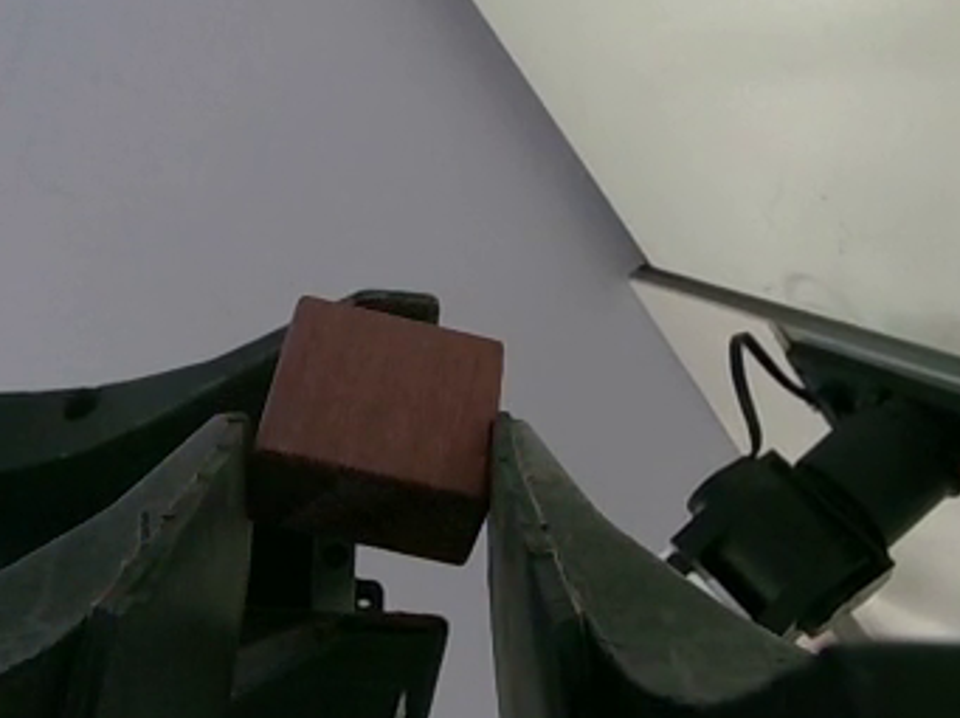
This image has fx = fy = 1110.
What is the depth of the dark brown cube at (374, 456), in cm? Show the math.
True span ≈ 3.1 cm
Edge pixels: (357, 541), (402, 320)
Apparent span = √((402 - 357)² + (541 - 320)²) = 226 px
Depth = focal length · true span / apparent span = 1110 · 3.1 / 226 = 15.2 cm
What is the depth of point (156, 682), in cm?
9.2
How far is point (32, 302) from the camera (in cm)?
74.6
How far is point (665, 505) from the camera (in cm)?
89.0
